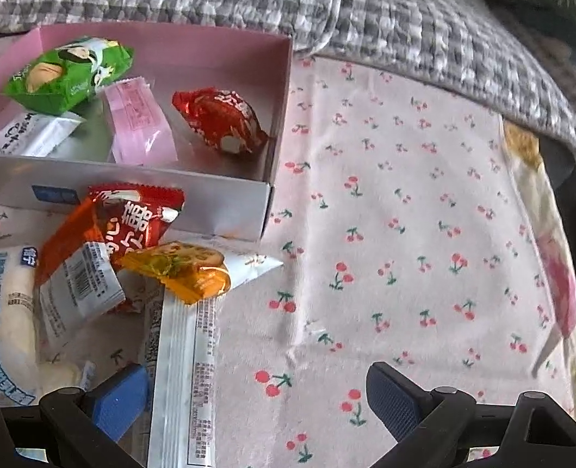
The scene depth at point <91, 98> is 29.7 cm.
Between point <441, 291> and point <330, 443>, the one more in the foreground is point <330, 443>.
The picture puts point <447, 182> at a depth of 30.6 cm.
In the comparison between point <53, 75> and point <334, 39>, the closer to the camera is point <53, 75>.
